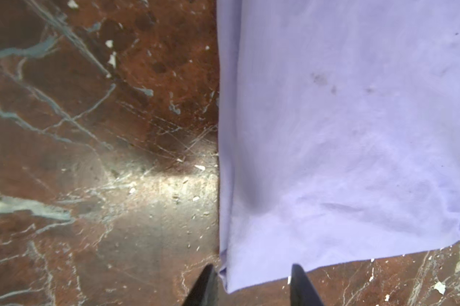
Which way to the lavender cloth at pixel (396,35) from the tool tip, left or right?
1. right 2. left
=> 1
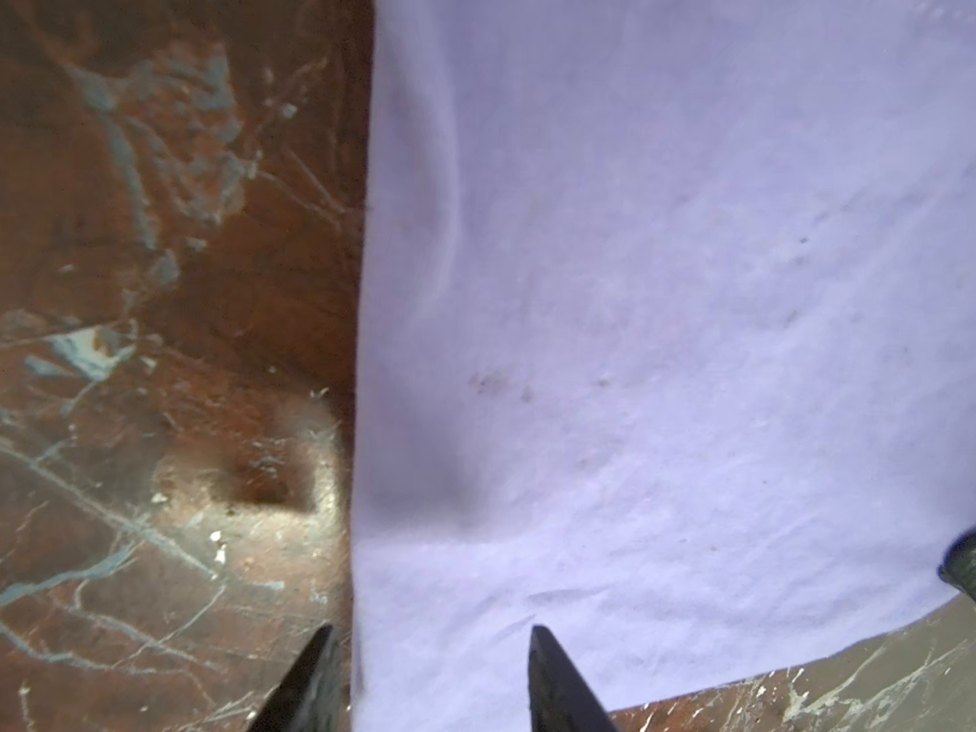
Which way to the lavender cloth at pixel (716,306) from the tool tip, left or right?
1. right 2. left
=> 1
